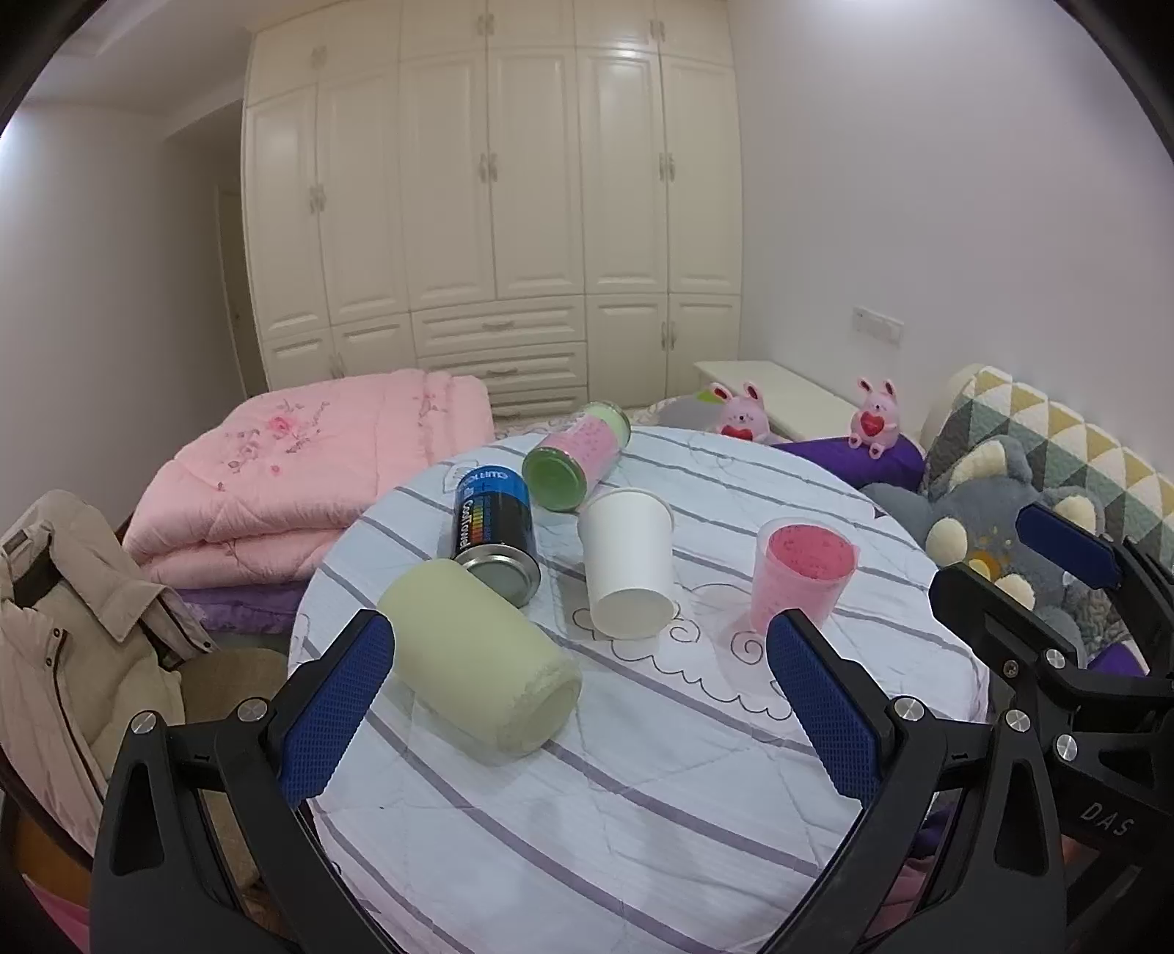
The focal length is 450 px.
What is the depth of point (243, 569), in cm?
75.3
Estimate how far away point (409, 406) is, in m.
1.215
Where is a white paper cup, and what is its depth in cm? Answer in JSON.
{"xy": [625, 525], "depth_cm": 29.7}
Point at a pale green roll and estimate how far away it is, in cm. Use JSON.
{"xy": [483, 667], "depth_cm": 19.5}
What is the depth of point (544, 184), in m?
1.631
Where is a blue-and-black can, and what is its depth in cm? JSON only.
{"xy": [495, 548], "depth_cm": 28.6}
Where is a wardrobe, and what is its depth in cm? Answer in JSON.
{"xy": [503, 194], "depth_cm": 162.4}
